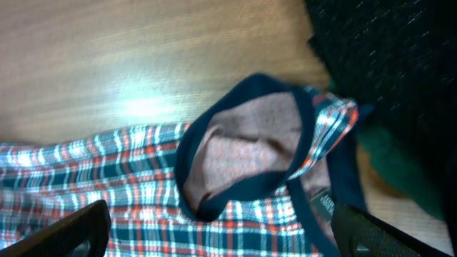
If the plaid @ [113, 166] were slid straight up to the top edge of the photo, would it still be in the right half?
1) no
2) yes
1) no
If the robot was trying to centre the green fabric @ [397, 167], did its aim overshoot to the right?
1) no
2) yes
1) no
